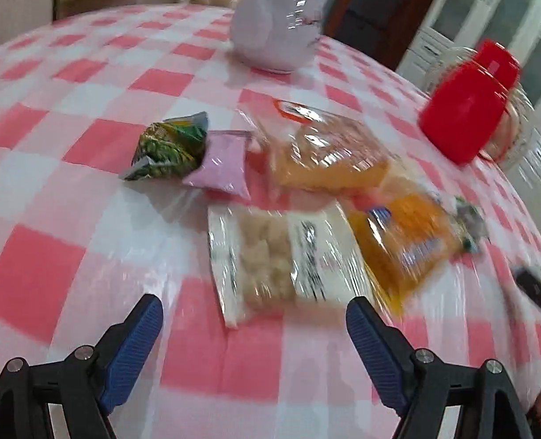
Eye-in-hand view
1. How far is the green packet @ (x=170, y=143) from where the picture was taken?
14.6 cm from the camera.
2. Point to the pink packet, then give the depth in centimetres.
(x=223, y=165), 15.2 cm
3. what is distance of the orange bag @ (x=404, y=243) to the camera
14.8 cm or so.
